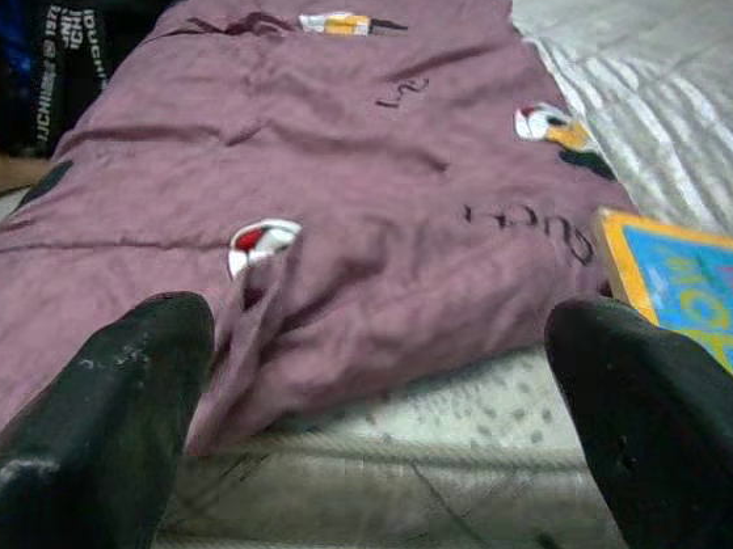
What's the depth to point column 206, row 422, in millimeters? Approximately 227 millimetres.
What's the depth to point column 147, row 416, in millimeters? Approximately 69 millimetres.
What's the depth to point column 477, row 118, in millimeters? Approximately 515 millimetres.
What's the depth to point column 577, row 269, in millimeters? Approximately 330 millimetres.
What's the depth to point column 256, row 139, in millimeters? Approximately 460 millimetres.
What's the depth to point column 24, row 1, in millimeters? Approximately 973 millimetres.
If I'm looking through this camera, how far away is point column 657, row 236, in millimeters? It's about 377 millimetres away.
